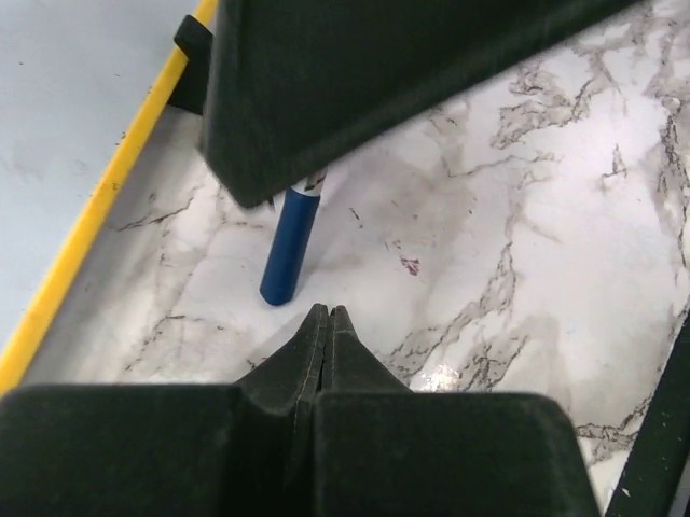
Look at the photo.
Input: How far back from the lens is the spot at (x=634, y=312)?
Output: 18.2 cm.
Input: What's the extra depth of the spot at (x=4, y=128) beyond the spot at (x=290, y=121)?
Output: 2.3 cm.
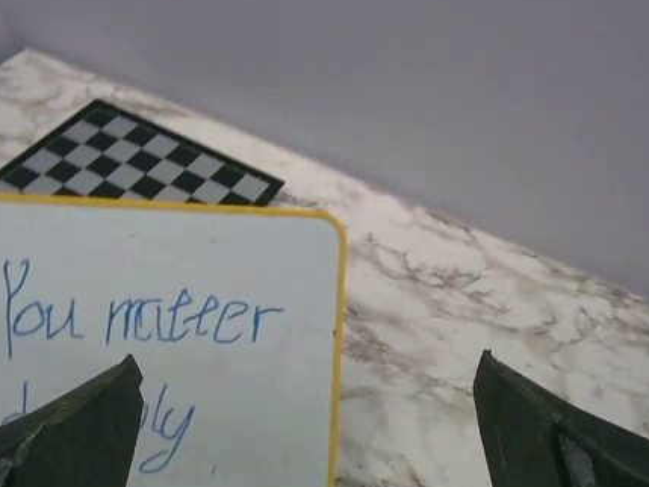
Input: How far back from the lens is the spot at (x=490, y=106)?
Output: 67.4 cm.
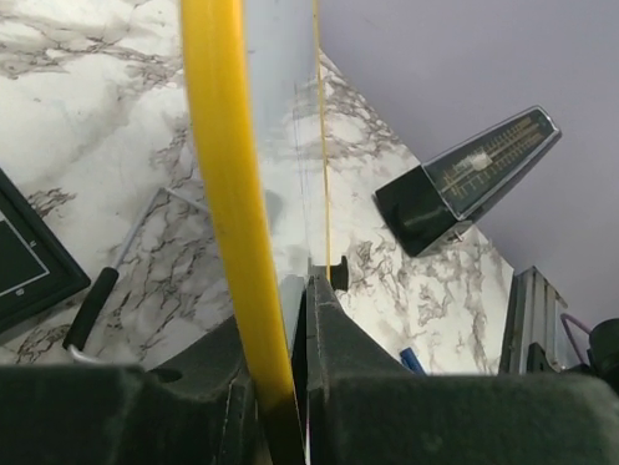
Input: How far back from the lens is the spot at (x=460, y=160)?
Output: 54.3 cm.
